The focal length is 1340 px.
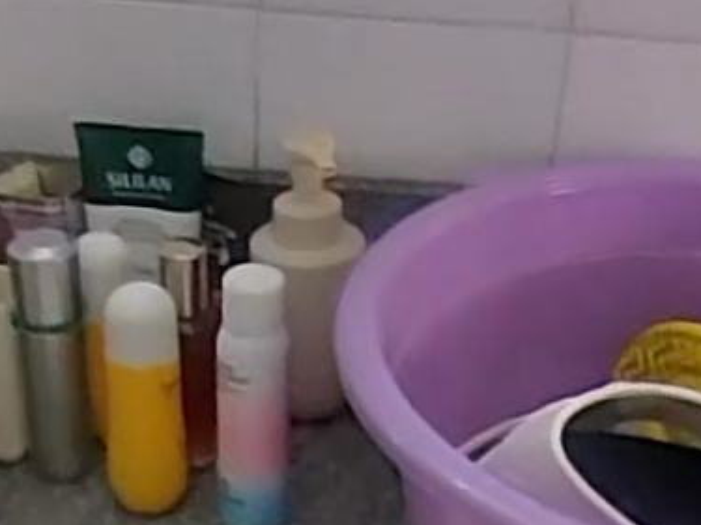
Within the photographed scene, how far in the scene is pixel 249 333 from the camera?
758mm

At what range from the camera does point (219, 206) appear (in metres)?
0.921

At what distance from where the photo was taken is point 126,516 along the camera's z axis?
0.818m

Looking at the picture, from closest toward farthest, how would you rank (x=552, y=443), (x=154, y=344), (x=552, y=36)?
(x=552, y=443) → (x=154, y=344) → (x=552, y=36)

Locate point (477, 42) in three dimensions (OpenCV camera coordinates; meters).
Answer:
(0.080, -0.140, 0.870)

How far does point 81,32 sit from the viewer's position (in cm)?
91.9

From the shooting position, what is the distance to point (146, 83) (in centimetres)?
94.1

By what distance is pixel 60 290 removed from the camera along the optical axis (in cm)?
79.9

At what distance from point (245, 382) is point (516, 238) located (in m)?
0.198

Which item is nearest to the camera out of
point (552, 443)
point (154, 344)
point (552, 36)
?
point (552, 443)

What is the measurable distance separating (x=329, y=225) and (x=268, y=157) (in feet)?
0.317

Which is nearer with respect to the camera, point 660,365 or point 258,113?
point 660,365

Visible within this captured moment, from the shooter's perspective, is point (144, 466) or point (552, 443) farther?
point (144, 466)

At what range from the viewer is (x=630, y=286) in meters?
0.878

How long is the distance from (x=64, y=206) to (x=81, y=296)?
4.85 inches

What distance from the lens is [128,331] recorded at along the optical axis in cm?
75.7

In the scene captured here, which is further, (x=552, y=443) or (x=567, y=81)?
(x=567, y=81)

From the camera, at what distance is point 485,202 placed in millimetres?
821

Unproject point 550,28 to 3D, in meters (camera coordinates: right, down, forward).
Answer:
(0.122, -0.143, 0.847)

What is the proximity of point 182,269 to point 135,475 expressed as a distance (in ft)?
0.424

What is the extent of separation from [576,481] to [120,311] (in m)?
0.284

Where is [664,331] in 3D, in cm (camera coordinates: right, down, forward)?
(18.8, 4.2, 82.6)

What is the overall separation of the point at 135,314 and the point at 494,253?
23.0cm
